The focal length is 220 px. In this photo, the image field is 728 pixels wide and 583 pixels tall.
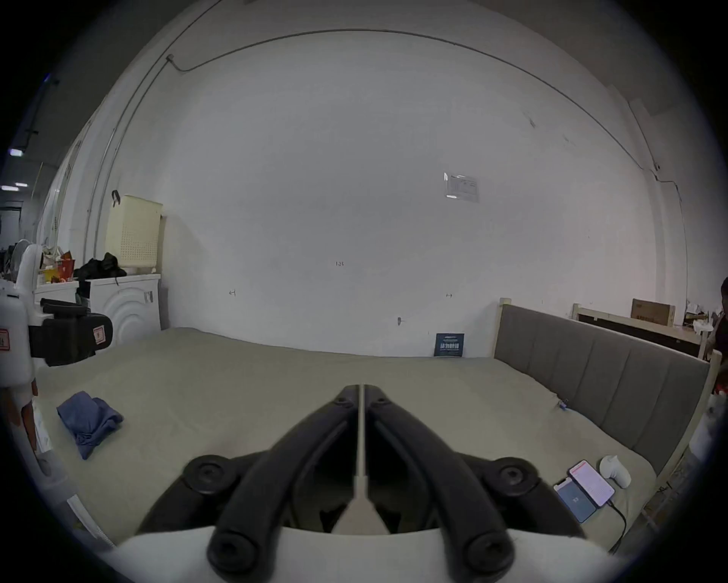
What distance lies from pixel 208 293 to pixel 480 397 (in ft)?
4.944

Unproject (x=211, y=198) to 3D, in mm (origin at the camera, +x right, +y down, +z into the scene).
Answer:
(-973, -597, 1065)

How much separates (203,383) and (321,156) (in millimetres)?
1237

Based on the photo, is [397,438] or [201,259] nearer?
[397,438]

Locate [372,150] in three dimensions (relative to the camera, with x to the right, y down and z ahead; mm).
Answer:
(51, -799, 1053)

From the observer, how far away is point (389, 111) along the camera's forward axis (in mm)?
1024

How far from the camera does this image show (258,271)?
3.638 feet

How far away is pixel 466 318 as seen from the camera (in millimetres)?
1140

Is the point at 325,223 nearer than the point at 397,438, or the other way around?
the point at 397,438

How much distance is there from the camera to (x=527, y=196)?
3.533ft

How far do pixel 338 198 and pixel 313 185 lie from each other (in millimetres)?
168

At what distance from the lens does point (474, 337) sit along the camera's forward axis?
3.768ft

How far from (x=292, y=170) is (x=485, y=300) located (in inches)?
52.61

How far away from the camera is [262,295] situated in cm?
111.9

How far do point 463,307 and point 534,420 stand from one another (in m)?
0.759

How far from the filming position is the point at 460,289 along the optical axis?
1127 millimetres

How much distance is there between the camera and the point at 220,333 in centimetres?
113.5

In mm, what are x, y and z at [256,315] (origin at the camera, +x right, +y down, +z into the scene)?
(-613, 136, 1128)

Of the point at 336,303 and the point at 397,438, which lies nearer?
the point at 397,438

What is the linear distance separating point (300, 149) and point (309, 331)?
1.053 m

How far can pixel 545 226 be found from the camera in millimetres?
1095
